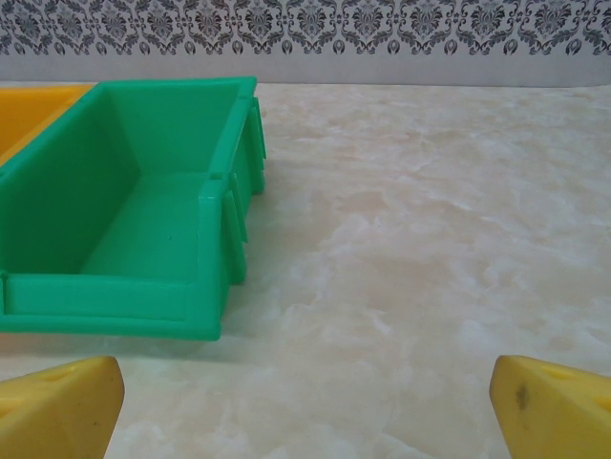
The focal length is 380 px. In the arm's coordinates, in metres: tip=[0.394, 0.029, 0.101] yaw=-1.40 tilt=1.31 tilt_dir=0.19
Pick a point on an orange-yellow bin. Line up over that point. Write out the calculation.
Orange-yellow bin: at (29, 106)
Where the gripper would land: below the image
Offset right in the image ≈ -0.211 m
Offset up in the image ≈ 0.228 m
Image right, in the arm's axes = (cos(yaw), sin(yaw)) = (cos(-1.40), sin(-1.40)) = (0.170, -0.985)
Image up, in the arm's axes = (-sin(yaw), cos(yaw)) = (0.985, 0.170)
Move = offset right * image right + offset up * image up = -0.211 * (0.170, -0.985) + 0.228 * (0.985, 0.170) = (0.189, 0.247) m
Target = tip + move = (0.394, 0.029) + (0.189, 0.247) = (0.583, 0.276) m
Length of the move = sqrt(0.189^2 + 0.247^2) = 0.311 m
Already lined up (within 0.02 m)? 0.311 >= 0.02, so no
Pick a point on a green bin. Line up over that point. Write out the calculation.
Green bin: at (144, 211)
Where the gripper would land: below the image
Offset right in the image ≈ -0.129 m
Offset up in the image ≈ 0.178 m
Image right, in the arm's axes = (cos(yaw), sin(yaw)) = (cos(-1.40), sin(-1.40)) = (0.170, -0.985)
Image up, in the arm's axes = (-sin(yaw), cos(yaw)) = (0.985, 0.170)
Move = offset right * image right + offset up * image up = -0.129 * (0.170, -0.985) + 0.178 * (0.985, 0.170) = (0.153, 0.157) m
Target = tip + move = (0.394, 0.029) + (0.153, 0.157) = (0.547, 0.186) m
Length of the move = sqrt(0.153^2 + 0.157^2) = 0.219 m
Already lined up (within 0.02 m)? 0.219 >= 0.02, so no
